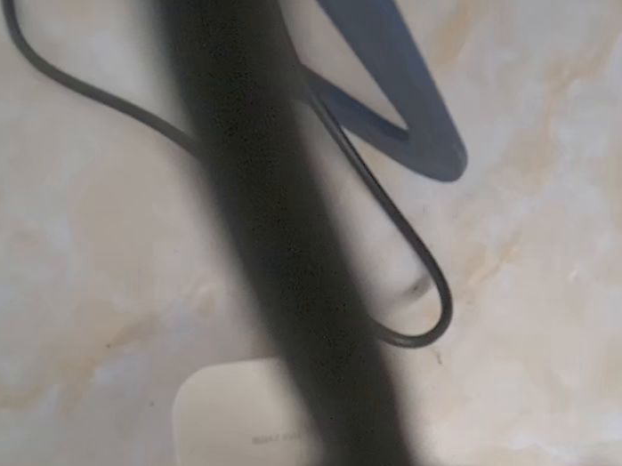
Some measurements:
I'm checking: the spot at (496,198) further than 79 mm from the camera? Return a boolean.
True
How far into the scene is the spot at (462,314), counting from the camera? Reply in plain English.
From where the picture was taken, the spot at (462,314) is about 146 mm away.
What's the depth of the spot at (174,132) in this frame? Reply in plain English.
From where the picture was taken, the spot at (174,132) is about 156 mm away.
